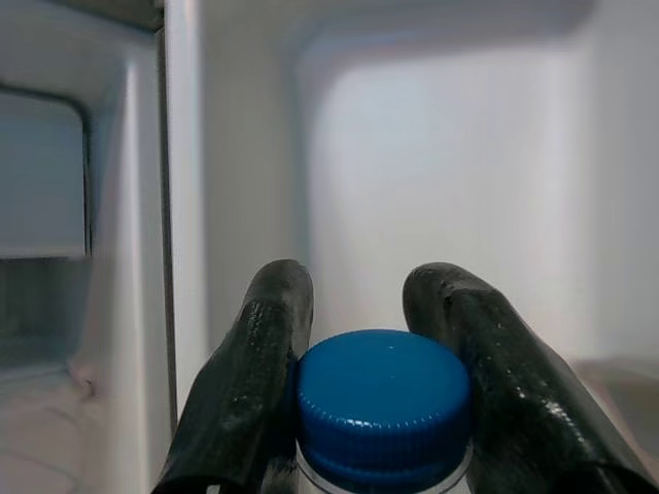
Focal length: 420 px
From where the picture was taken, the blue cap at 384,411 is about 2 inches away.
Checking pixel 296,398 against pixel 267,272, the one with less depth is pixel 296,398.
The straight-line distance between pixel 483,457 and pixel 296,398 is 1 inch.
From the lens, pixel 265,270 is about 4 inches away.
